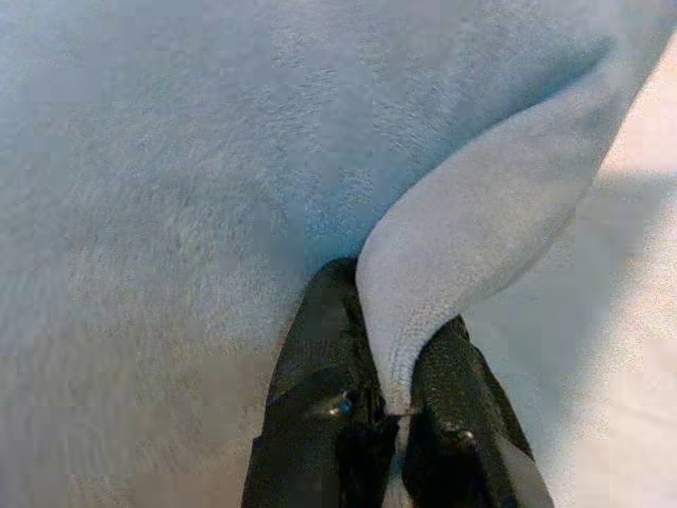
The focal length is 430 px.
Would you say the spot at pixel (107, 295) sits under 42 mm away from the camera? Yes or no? No.
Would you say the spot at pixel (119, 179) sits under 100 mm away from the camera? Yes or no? Yes.
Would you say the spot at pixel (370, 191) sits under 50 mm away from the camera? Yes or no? No.
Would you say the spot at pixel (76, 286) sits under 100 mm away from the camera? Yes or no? Yes.
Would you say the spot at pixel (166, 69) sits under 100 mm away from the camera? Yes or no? Yes.
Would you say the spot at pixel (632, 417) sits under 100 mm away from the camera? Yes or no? No.
